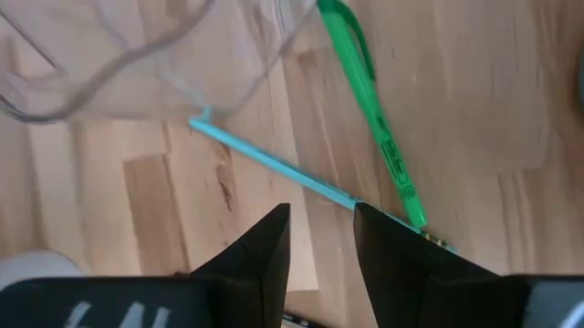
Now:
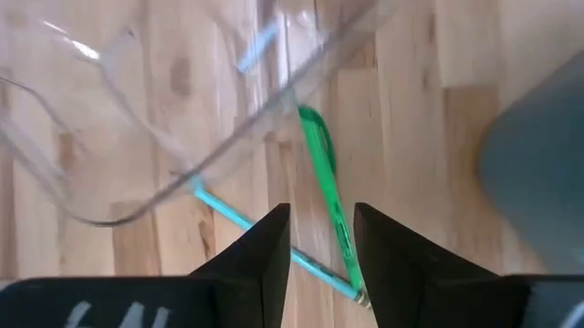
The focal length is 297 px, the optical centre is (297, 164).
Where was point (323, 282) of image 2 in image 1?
hidden
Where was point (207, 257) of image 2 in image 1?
[228, 205]
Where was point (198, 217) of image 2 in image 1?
[215, 161]
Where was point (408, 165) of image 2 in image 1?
[476, 52]
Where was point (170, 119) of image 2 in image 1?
[171, 50]
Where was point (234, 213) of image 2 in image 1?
[253, 148]
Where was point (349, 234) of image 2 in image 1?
[400, 155]
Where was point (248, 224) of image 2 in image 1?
[271, 159]
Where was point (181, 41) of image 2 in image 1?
out of view
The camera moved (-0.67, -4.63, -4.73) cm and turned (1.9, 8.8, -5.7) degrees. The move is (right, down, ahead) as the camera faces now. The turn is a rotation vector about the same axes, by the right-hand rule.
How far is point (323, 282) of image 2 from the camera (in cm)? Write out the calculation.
Match in image 1: hidden, so can't triangulate
Estimated depth ≈ 22.4 cm
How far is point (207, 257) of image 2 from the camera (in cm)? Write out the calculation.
Match in image 1: (228, 205)
Lens distortion: small
With the camera's turn undone = (228, 205) rotated by (-1.9, -8.8, 5.7) degrees = (173, 208)
Parallax in y = 208 - 257 = -49 px
Pixels from centre = 208 - 164 = 44 px
Depth = (focal length × move down - pixels from centre × move ahead) / parallax = (297 × (-4.63) - 44 × (-4.73)) / (-49) = (-1375.11 - (-208.12)) / (-49) = -1166.99 / (-49) = 23.8 cm
